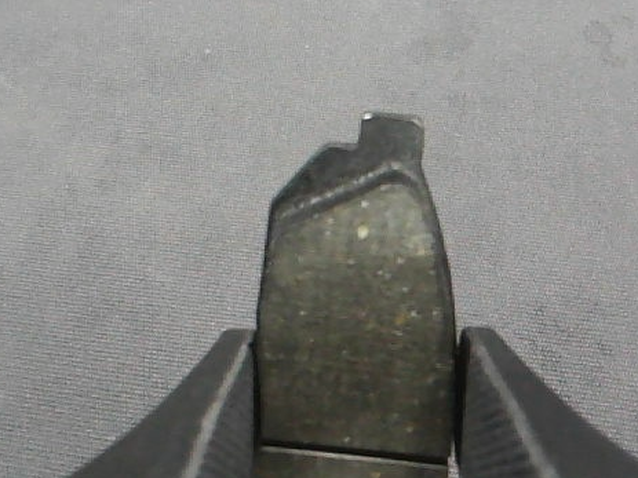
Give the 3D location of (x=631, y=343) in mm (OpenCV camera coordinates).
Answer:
(160, 54, 344)

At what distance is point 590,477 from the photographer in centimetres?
7.4

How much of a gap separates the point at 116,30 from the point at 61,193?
0.461 ft

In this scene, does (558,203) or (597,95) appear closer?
(558,203)

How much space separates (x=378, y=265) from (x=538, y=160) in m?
0.318

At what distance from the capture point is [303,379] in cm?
11.7

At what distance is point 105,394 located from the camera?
355mm

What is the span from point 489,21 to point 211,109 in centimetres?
20.5

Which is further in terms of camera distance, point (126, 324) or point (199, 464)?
point (126, 324)

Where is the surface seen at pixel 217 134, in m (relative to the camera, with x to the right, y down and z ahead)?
(-0.065, -0.067, 0.435)

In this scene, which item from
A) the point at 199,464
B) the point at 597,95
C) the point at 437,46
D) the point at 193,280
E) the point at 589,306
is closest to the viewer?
the point at 199,464

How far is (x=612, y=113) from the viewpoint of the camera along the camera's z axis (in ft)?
1.379

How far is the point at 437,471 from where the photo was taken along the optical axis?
0.118 m

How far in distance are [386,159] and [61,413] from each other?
28.7 cm

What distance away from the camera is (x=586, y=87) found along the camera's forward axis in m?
0.434

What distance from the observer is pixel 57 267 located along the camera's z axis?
1.298ft

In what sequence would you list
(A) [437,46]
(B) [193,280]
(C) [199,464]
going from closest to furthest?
1. (C) [199,464]
2. (B) [193,280]
3. (A) [437,46]

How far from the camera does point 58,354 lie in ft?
1.209

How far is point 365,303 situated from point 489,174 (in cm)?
30.6

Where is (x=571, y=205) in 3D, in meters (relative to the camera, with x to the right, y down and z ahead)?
(0.146, -0.019, 0.387)

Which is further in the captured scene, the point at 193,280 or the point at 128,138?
the point at 128,138

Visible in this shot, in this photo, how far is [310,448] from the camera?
11.8 centimetres

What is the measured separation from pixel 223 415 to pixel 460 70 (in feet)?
1.303
